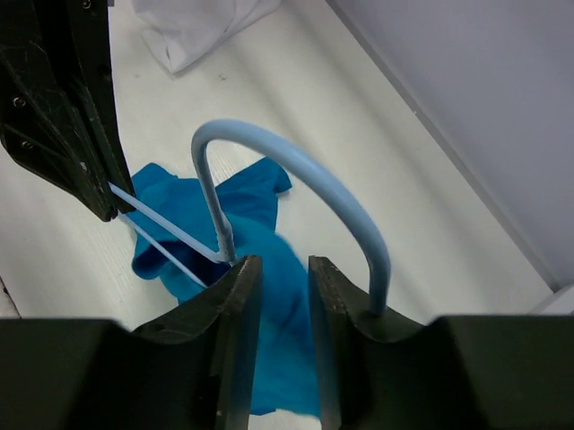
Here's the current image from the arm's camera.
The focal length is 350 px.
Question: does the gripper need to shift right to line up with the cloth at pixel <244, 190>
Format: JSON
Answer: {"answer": false}

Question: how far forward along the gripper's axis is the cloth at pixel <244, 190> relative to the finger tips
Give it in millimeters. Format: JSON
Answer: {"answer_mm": 273}

